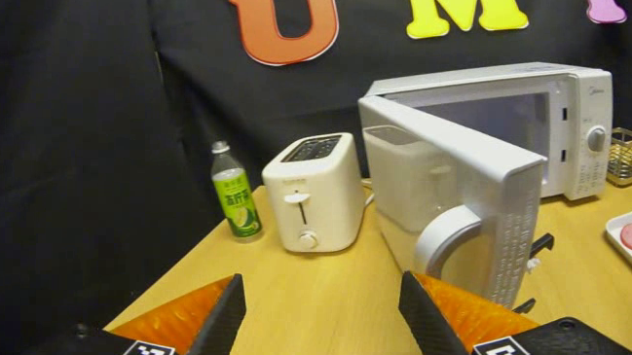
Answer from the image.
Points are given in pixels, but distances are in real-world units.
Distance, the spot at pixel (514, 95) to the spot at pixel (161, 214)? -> Roughly 87.6 centimetres.
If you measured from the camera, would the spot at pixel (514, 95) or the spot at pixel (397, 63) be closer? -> The spot at pixel (514, 95).
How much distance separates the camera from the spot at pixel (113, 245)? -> Roughly 68.7 centimetres.
